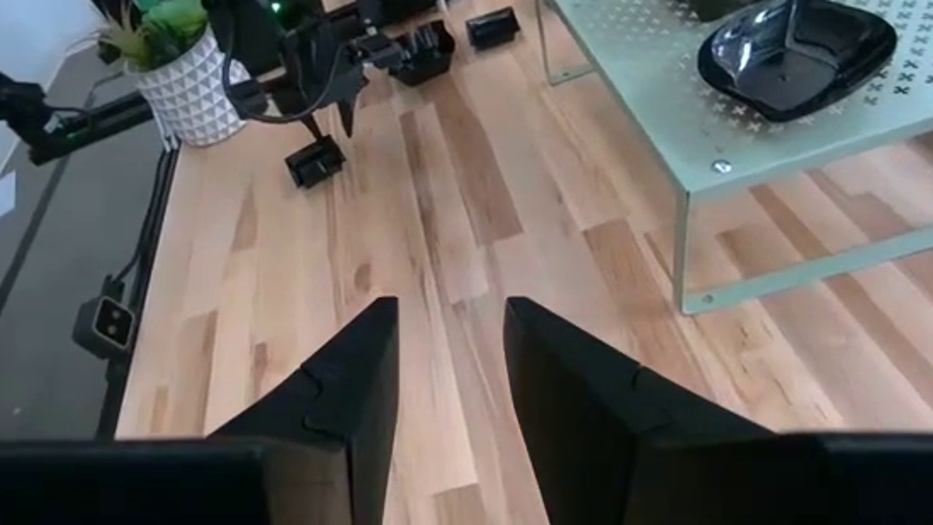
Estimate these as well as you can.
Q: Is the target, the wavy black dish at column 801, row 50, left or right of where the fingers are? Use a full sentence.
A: To reach the wavy black dish at column 801, row 50, the hand has to go right.
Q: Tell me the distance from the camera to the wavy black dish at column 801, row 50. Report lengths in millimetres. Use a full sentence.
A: The estimated depth of the wavy black dish at column 801, row 50 from the camera is 292 millimetres.
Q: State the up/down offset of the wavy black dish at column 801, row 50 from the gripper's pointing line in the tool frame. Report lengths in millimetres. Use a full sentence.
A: In the gripper frame, the vertical correction needed to align with the wavy black dish at column 801, row 50 is 40 millimetres up.
